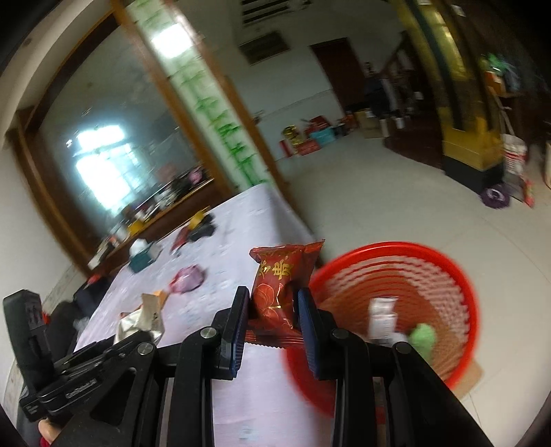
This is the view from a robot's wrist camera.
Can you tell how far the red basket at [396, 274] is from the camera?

240 mm or so.

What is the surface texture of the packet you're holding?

Shiny and crinkled

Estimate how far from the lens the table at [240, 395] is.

Somewhere near 190 mm.

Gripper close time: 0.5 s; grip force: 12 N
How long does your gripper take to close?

My gripper takes 0.5 s to close.

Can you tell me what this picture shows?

A black gripper holds up a shiny packet in a room with a long white table, a round basket and assorted clutter in the background.

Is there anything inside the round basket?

Yes, there are some items inside the basket.

